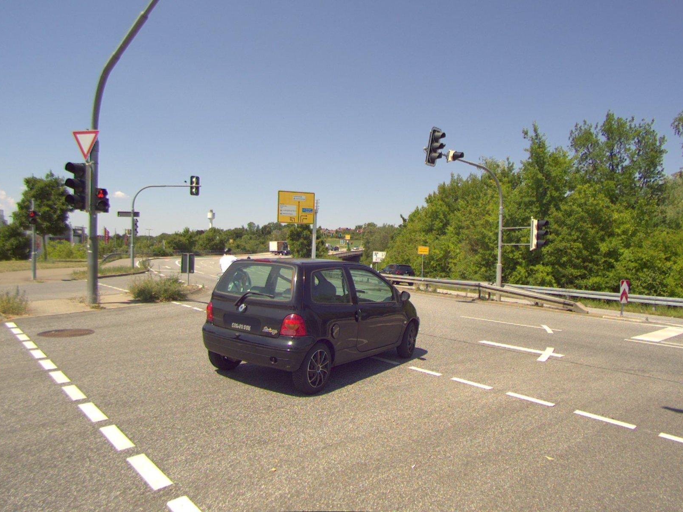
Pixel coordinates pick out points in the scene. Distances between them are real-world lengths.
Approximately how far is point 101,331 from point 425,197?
3933 cm

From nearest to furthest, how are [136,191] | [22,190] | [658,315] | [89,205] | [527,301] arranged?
[89,205] < [658,315] < [527,301] < [136,191] < [22,190]

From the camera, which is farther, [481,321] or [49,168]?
[49,168]

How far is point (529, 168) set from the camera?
2538 centimetres

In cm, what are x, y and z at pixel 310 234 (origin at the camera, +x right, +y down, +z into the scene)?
(-436, -292, 5875)

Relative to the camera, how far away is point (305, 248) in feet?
196

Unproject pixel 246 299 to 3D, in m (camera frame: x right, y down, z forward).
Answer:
(-0.93, 0.41, 4.12)

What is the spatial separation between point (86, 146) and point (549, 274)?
910 inches

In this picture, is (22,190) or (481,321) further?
(22,190)

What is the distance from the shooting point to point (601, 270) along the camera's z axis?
22.3 meters

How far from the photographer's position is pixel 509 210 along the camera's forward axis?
2666 centimetres

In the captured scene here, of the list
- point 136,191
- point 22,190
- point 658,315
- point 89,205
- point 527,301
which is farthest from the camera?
point 22,190

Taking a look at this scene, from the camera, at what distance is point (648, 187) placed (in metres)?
24.7

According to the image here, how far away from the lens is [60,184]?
3852cm

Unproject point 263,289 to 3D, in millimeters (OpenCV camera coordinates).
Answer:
(-792, 331, 4207)

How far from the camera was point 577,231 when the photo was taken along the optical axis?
23.3 meters

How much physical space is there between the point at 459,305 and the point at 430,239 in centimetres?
2425

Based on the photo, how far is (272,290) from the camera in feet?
13.3

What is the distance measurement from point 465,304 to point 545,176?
1556 cm

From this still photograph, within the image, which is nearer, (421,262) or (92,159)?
(92,159)

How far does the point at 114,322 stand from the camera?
802 cm

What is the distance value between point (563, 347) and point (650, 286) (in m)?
16.9

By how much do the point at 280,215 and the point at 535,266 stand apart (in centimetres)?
2929
